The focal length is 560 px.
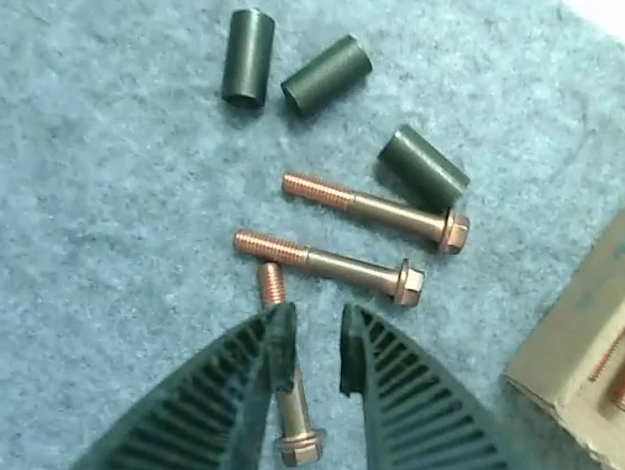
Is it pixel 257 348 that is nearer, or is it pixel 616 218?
pixel 257 348

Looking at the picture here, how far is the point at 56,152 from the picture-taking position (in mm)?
229

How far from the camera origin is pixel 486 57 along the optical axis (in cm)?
22.7

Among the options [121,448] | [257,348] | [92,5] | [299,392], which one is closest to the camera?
[121,448]

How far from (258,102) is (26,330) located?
0.416 feet

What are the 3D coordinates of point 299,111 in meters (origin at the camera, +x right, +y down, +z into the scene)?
(-0.005, -0.048, 0.218)

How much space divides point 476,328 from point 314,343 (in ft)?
0.211

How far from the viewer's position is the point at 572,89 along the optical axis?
0.225 metres

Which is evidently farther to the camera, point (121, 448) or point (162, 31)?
point (162, 31)

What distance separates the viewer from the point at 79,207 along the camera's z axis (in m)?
0.227

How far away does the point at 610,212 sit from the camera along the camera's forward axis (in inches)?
8.72

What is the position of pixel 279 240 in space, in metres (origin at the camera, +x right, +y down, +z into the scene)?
(-0.013, 0.002, 0.219)

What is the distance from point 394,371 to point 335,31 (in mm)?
167

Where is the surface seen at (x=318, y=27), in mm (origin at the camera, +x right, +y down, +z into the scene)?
(2, -86, 230)

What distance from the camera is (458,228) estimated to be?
0.208m

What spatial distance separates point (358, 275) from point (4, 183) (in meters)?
0.146

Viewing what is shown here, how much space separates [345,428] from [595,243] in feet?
0.408

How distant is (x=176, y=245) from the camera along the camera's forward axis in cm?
22.5

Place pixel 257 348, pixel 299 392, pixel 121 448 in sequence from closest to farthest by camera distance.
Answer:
pixel 121 448, pixel 257 348, pixel 299 392

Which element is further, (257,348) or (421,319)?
(421,319)

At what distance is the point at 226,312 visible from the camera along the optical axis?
223mm

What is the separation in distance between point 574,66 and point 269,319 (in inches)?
7.13

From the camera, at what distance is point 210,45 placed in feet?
0.756
